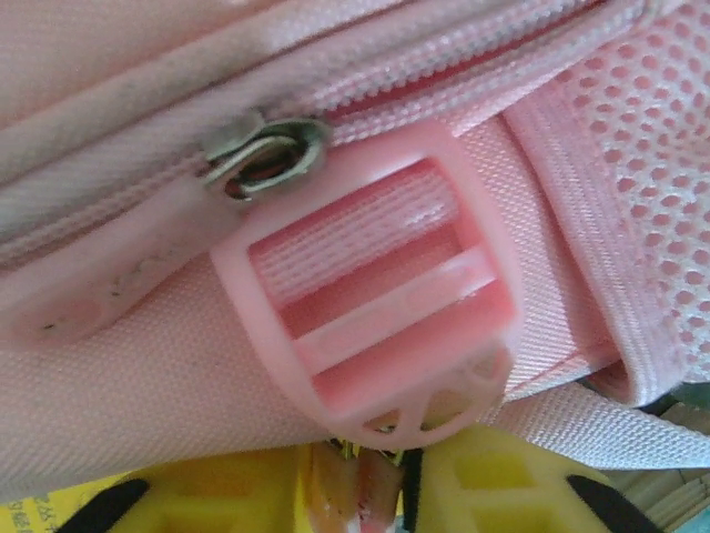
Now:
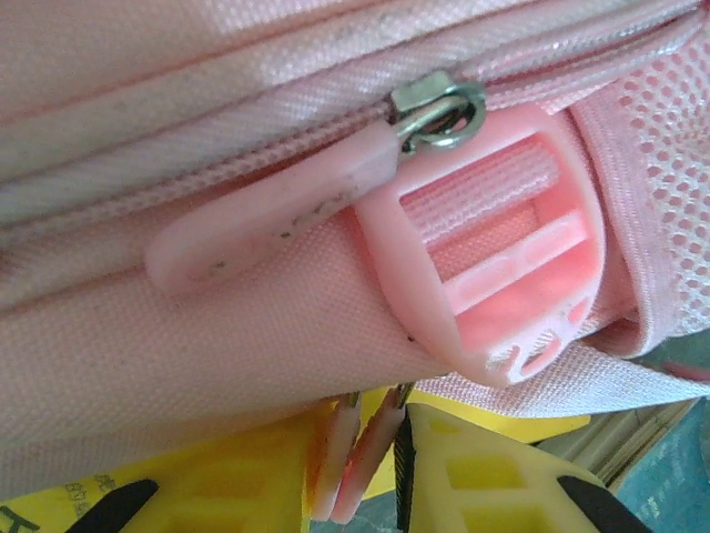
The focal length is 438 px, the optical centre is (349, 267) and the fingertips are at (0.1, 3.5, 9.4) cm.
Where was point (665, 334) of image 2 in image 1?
[671, 382]
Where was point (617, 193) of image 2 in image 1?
[571, 215]
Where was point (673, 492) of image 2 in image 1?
out of view
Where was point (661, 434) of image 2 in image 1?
[707, 503]
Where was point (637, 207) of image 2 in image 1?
[602, 230]
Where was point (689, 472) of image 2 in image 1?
out of view
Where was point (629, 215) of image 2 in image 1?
[591, 241]
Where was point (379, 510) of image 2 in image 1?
out of view
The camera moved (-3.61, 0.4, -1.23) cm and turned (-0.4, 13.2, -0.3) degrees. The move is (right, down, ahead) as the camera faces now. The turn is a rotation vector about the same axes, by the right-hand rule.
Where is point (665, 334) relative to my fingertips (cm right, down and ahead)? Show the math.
Same point in image 1: (671, 382)
Lens distortion: small
With the camera's turn undone = (671, 382) rotated by (0.4, -13.2, 0.3) degrees = (535, 366)
Parallax in x = 535 - 665 = -130 px
Pixels from centre = 535 - 349 = 186 px
Depth = (focal length * move right - pixels from centre * move ahead) / parallax = (438 * (-3.61) - 186 * (-1.23)) / (-130) = (-1581.18 - (-228.78)) / (-130) = -1352.4 / (-130) = 10.4 cm
Right of the camera = (x - centre x) * depth / focal length = (665 - 349) * 10.4 / 438 = 7.5 cm
Down from the camera = (y - centre y) * depth / focal length = (334 - 267) * 10.4 / 438 = 1.6 cm
From the fingertips = (right, down, depth) - fingertips = (7.5, 1.6, 10.4) - (0.1, 3.5, 9.4) = (7.4, -1.9, 1.0) cm
Between the fingers? no
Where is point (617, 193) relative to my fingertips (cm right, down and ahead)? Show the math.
Same point in image 1: (571, 215)
Lens distortion: small
With the camera's turn undone = (571, 215) rotated by (0.4, -13.2, 0.3) degrees = (456, 217)
Parallax in x = 456 - 617 = -161 px
Pixels from centre = 456 - 349 = 107 px
Depth = (focal length * move right - pixels from centre * move ahead) / parallax = (438 * (-3.61) - 107 * (-1.23)) / (-161) = (-1581.18 - (-131.61)) / (-161) = -1449.57 / (-161) = 9.0 cm
Right of the camera = (x - centre x) * depth / focal length = (617 - 349) * 9.0 / 438 = 5.5 cm
Down from the camera = (y - centre y) * depth / focal length = (193 - 267) * 9.0 / 438 = -1.5 cm
From the fingertips = (right, down, depth) - fingertips = (5.5, -1.5, 9.0) - (0.1, 3.5, 9.4) = (5.4, -5.0, -0.4) cm
Between the fingers? no
